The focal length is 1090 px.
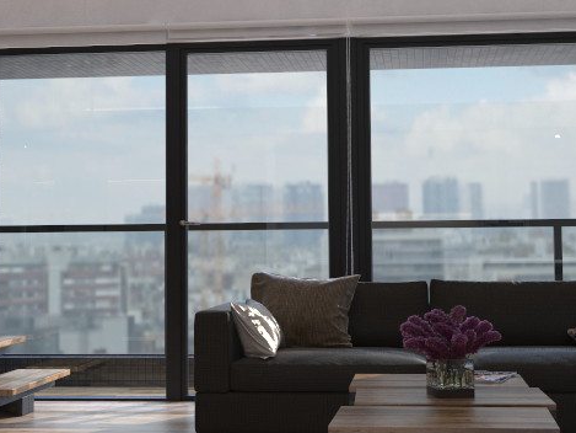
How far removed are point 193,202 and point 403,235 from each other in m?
1.22

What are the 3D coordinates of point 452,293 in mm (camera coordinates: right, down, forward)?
(838, 390, 5545)

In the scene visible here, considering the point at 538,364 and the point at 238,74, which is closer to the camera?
the point at 538,364

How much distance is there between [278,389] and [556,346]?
1442mm

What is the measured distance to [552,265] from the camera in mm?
6037

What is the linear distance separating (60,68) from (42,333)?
1.55 metres

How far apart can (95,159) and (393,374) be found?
2.69 metres

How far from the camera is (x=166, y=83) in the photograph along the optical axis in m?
6.29

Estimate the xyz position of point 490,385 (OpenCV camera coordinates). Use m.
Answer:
(0.74, 0.62, 3.99)

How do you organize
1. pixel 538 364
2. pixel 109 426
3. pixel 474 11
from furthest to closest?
pixel 474 11 → pixel 109 426 → pixel 538 364

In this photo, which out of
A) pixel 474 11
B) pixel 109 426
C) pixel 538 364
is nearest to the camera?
pixel 538 364

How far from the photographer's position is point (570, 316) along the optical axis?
17.8ft

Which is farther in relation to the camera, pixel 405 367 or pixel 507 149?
pixel 507 149

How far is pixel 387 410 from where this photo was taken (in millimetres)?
3423

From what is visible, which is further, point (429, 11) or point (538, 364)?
point (429, 11)

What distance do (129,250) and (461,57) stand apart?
7.21 feet

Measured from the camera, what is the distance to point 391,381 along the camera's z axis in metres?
4.13

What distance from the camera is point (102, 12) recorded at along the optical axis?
6.30 meters

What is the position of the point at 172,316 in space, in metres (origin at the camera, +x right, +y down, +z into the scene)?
(-0.66, 0.57, 6.25)

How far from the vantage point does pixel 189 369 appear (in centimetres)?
627

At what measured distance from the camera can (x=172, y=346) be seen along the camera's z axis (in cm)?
625

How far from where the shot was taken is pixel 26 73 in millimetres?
6412

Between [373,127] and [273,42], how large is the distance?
76 centimetres
